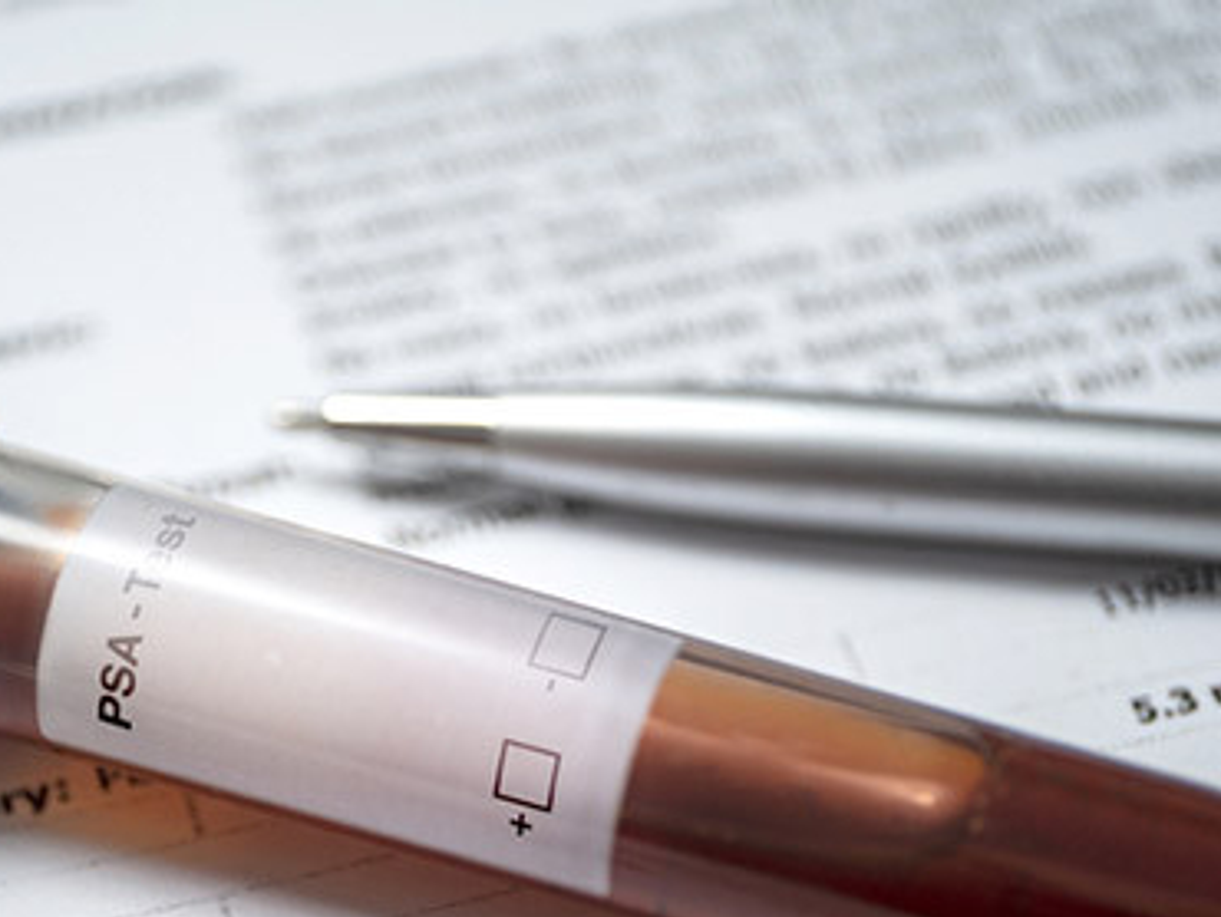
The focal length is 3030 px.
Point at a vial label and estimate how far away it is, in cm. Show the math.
Position in the image: (348, 684)
Opposite edges: (51, 605), (631, 757)
Apparent span = √((631 − 51)² + (757 − 605)²) = 600 px
True span ≈ 3.6 cm
Depth = focal length × true span / apparent span = 3030 × 3.6 / 600 = 18.2 cm
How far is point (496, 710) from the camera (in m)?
0.179
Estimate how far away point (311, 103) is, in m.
0.230
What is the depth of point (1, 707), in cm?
18.9
